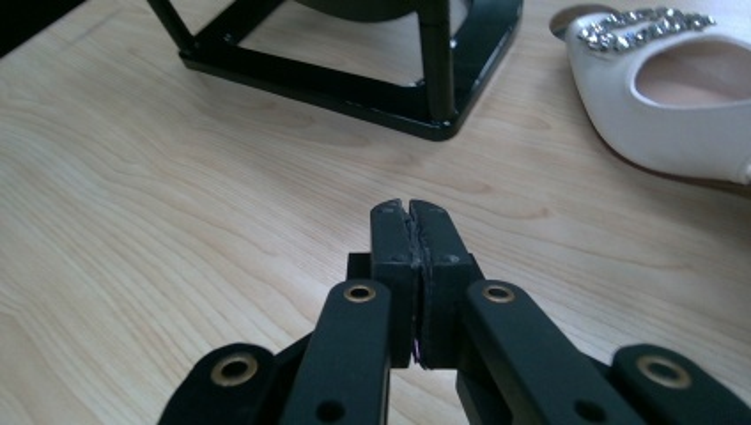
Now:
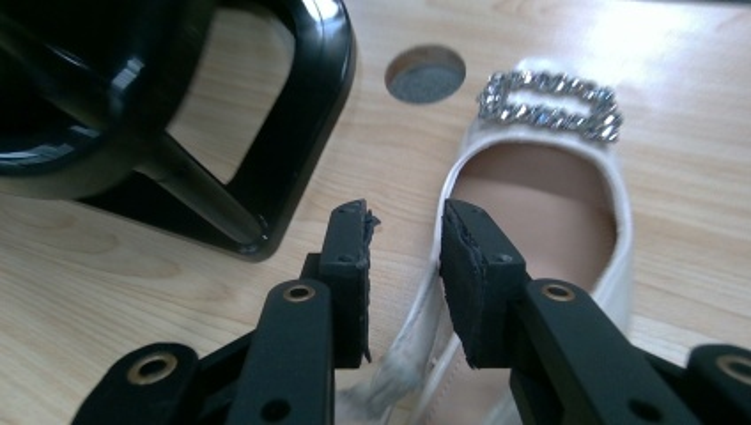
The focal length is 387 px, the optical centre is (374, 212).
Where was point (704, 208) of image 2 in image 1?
out of view
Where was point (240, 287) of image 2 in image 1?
[424, 157]
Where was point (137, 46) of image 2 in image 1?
out of view
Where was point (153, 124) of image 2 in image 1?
out of view
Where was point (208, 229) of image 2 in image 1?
[402, 111]
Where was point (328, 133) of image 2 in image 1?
[501, 58]
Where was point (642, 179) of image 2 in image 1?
out of view
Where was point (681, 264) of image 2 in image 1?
out of view
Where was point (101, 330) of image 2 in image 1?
[303, 177]
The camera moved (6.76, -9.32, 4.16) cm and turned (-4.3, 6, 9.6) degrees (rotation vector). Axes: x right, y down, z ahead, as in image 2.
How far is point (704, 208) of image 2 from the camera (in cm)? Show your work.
Same point in image 1: out of view, so can't triangulate
Depth by eye: about 17.1 cm
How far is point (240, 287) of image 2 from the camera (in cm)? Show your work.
Same point in image 1: (424, 157)
Lens distortion: small
With the camera's turn undone = (424, 157) rotated by (4.3, -6, -9.6) degrees = (371, 123)
Disparity in y = 123 - 287 = -164 px
Pixels from centre = 123 - 212 = -89 px
Depth = (focal length * move down - pixels from centre * move ahead) / disparity = (387 * (-9.32) - (-89) * 4.16) / (-164) = (-3606.84 - (-370.24)) / (-164) = -3236.6 / (-164) = 19.7 cm
